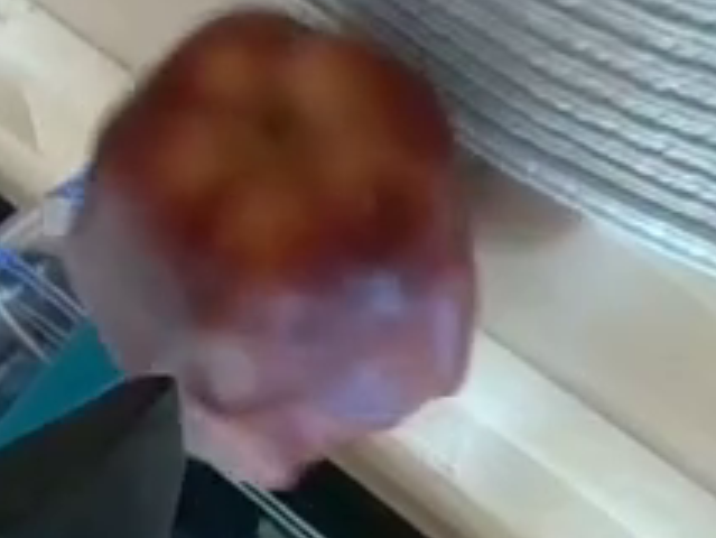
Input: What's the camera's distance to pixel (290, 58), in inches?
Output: 6.3 in
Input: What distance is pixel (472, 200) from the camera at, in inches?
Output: 7.2 in
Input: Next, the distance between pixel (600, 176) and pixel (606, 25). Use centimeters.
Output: 2.7 cm
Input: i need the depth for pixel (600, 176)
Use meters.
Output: 0.155 m
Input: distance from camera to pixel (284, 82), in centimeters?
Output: 15.7 cm
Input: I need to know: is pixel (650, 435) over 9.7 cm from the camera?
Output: Yes
